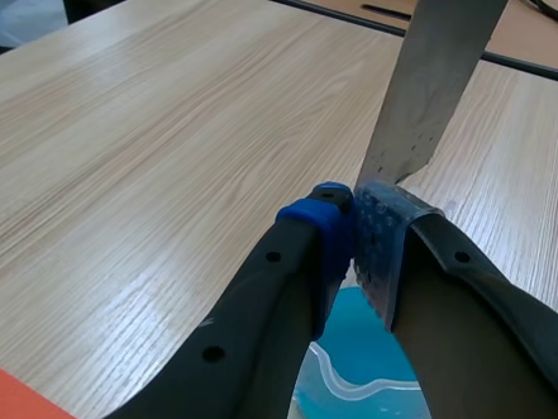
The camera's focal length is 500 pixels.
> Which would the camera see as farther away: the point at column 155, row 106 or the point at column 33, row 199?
the point at column 155, row 106
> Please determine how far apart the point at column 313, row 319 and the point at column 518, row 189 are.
approximately 35.2 centimetres
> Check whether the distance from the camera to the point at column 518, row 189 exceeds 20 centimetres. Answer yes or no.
yes
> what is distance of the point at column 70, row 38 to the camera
approximately 55.1 centimetres
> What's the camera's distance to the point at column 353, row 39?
approximately 58.6 centimetres
